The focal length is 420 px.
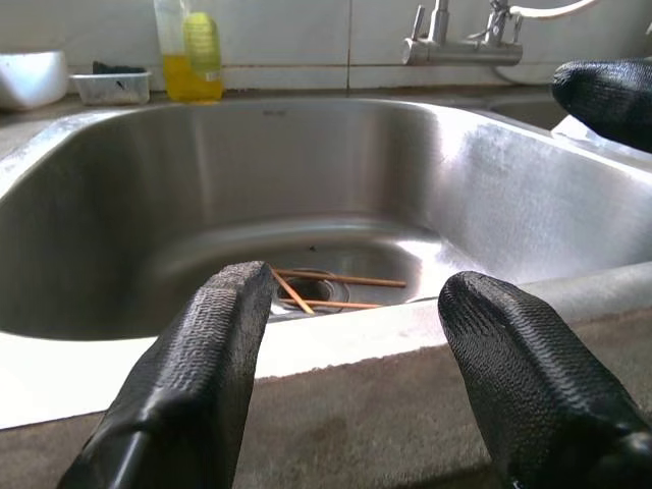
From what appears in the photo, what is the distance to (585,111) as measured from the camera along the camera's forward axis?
6.03 inches

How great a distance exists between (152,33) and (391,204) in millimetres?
390

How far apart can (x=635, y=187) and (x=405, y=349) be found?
303 mm

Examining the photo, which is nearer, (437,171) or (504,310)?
(504,310)

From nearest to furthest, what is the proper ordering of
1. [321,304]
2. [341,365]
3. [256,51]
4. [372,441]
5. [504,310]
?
[504,310] → [372,441] → [341,365] → [321,304] → [256,51]

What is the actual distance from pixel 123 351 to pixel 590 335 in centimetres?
15.6

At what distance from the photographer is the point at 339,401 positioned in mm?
115

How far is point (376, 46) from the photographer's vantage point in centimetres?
60.6

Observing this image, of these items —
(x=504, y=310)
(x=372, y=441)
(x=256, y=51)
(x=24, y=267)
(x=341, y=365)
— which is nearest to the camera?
(x=504, y=310)

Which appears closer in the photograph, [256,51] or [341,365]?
[341,365]

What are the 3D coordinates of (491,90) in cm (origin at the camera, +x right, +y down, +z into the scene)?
(25.6, -24.1, 64.4)

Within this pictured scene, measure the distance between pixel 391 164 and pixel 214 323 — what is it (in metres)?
0.538

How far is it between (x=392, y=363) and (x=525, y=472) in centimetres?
6.3

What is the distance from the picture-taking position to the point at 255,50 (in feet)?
1.858

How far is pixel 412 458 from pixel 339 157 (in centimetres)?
51.9

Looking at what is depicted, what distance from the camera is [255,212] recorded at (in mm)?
595

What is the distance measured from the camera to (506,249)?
1.530 ft

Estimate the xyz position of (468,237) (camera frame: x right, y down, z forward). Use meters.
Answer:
(0.179, -0.008, 0.529)

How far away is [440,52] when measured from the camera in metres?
0.518

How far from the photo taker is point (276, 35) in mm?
565

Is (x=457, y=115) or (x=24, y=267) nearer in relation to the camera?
(x=24, y=267)

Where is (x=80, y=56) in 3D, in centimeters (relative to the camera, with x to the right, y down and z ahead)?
(-31.1, -23.7, 51.9)

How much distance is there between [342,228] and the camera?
0.620 metres
